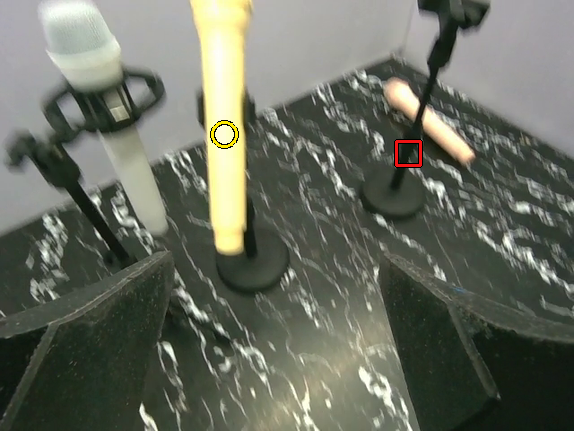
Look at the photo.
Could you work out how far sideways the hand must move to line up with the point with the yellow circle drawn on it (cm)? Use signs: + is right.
-4.4
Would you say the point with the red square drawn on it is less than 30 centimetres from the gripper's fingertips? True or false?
False.
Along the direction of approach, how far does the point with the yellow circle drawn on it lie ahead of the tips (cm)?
15.5
